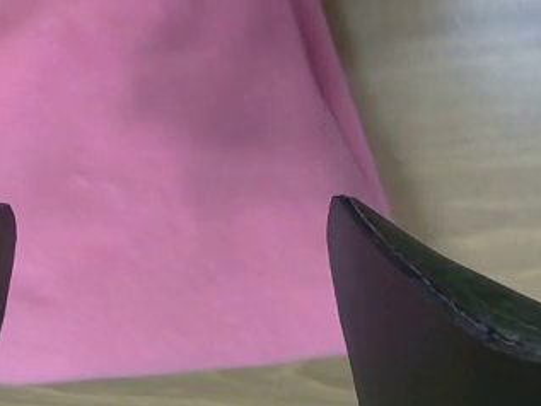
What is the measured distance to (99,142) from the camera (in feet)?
0.69

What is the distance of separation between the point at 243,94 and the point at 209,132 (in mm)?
16

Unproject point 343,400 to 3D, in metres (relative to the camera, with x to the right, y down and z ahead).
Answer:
(0.028, 0.076, 0.277)

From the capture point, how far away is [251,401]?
0.29m

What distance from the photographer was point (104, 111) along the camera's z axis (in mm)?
202

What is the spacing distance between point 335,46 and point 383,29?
0.045 ft

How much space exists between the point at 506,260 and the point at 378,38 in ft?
0.28

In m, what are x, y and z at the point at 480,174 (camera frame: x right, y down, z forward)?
(0.061, -0.009, 0.205)

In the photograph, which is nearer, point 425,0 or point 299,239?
point 425,0

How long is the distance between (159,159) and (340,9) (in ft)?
0.23

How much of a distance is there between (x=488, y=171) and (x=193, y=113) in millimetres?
88

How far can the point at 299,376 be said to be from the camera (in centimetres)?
27.3

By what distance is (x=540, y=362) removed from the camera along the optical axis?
6.6cm

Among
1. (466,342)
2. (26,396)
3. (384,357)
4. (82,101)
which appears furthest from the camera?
(26,396)

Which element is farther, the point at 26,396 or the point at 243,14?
the point at 26,396

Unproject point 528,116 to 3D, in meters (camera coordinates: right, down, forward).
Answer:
(0.070, -0.024, 0.192)

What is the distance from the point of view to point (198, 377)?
0.28 metres

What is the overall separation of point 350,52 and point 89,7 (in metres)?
0.07

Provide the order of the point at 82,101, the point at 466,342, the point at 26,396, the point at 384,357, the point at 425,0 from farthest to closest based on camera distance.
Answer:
the point at 26,396, the point at 82,101, the point at 425,0, the point at 384,357, the point at 466,342

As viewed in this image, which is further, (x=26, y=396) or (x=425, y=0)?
(x=26, y=396)

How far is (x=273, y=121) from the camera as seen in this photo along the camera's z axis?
196mm

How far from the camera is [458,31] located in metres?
0.18

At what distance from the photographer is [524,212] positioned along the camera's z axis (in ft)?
0.69
